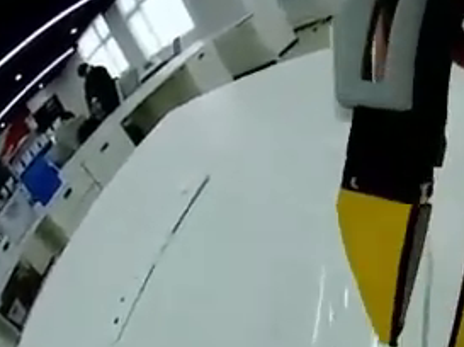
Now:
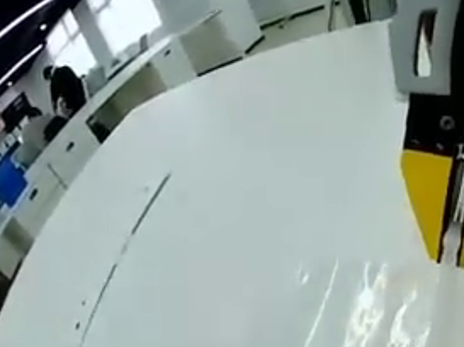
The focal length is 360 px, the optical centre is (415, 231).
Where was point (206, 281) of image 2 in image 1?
[241, 282]
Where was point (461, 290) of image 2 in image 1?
out of view
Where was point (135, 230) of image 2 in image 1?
[171, 231]
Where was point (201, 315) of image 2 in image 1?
[235, 315]
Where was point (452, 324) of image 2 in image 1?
out of view
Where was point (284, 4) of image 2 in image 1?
[317, 7]
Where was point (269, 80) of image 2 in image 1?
[303, 86]
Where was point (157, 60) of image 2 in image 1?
[191, 63]
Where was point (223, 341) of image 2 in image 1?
[256, 339]
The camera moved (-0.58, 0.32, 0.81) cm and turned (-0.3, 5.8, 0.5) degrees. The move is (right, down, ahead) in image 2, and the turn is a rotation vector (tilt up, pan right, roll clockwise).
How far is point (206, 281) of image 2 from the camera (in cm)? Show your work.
In image 1: (241, 282)
Lens distortion: too large to triangulate
Depth by eye ~ 29.2 cm
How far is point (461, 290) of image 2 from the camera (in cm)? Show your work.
In image 1: out of view, so can't triangulate
Depth by eye ~ 23.7 cm
